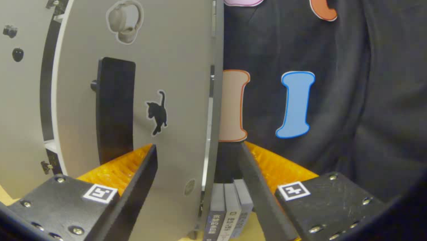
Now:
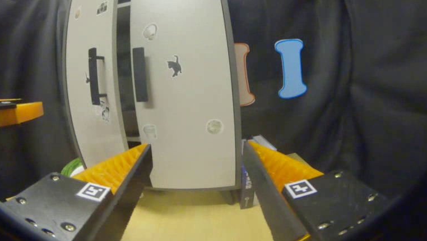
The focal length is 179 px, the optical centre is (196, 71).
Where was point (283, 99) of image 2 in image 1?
[280, 138]
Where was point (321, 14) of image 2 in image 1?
[341, 43]
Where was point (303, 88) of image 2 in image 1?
[306, 128]
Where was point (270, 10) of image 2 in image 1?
[282, 33]
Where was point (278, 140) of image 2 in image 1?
hidden
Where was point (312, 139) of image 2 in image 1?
hidden
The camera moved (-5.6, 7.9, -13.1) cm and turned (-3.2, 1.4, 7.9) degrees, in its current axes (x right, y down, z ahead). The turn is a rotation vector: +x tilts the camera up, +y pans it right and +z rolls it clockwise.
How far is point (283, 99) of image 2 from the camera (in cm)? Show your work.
In image 1: (280, 138)
Lens distortion: too large to triangulate
Depth by eye: about 78.9 cm
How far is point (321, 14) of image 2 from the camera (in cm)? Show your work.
In image 1: (341, 43)
Lens distortion: too large to triangulate
Depth by eye: about 74.4 cm
